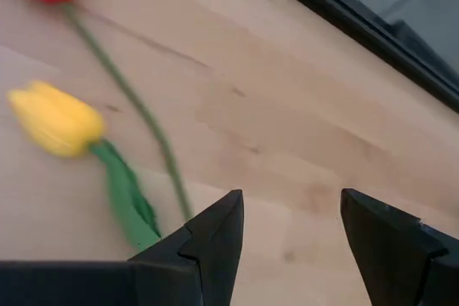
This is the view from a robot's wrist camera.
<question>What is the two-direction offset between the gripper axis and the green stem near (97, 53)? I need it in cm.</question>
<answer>Left 12.7 cm, then up 5.7 cm</answer>
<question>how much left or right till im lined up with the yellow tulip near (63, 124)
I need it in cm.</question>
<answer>Left 12.6 cm</answer>
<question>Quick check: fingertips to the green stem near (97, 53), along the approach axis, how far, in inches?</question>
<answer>~4.1 in</answer>
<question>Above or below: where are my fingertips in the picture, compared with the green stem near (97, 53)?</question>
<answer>Below</answer>
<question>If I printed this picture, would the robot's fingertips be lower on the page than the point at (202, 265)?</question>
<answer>No</answer>
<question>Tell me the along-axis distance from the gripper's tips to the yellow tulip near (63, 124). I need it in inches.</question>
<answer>~2.2 in</answer>
